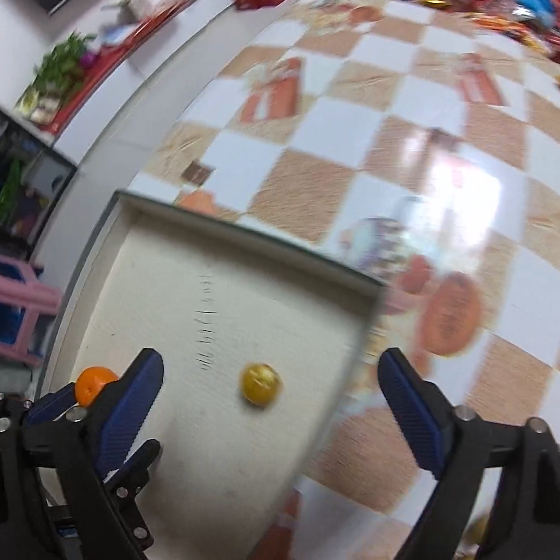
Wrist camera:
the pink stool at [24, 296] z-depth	84.6 centimetres
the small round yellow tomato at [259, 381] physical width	2.2 centimetres
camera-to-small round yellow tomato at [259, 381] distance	15.2 centimetres
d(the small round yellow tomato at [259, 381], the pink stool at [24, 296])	116.5 centimetres
